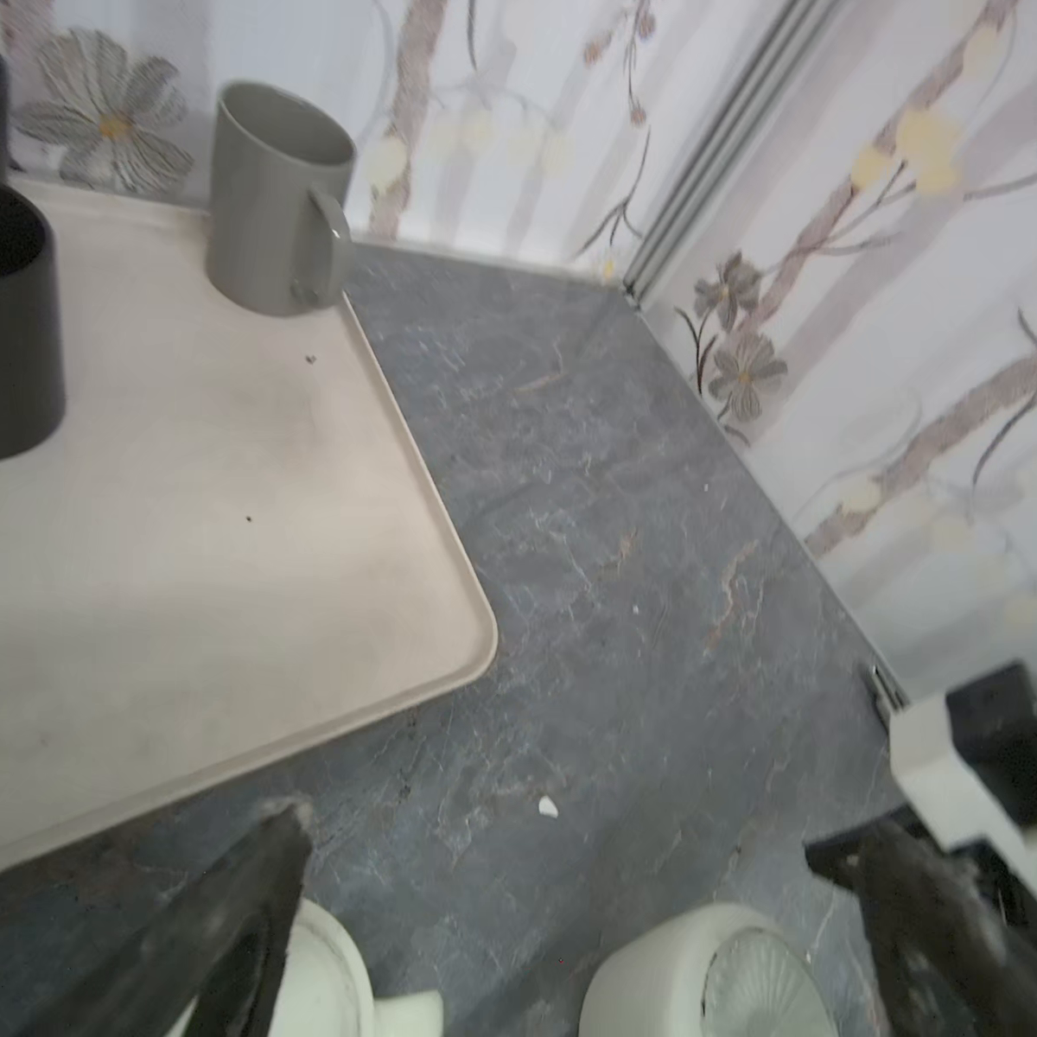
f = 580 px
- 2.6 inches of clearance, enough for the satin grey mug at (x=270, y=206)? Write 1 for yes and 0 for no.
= 0
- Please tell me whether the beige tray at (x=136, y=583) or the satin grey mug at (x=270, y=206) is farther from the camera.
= satin grey mug
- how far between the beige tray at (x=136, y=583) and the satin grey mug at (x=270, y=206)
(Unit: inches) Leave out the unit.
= 9.0
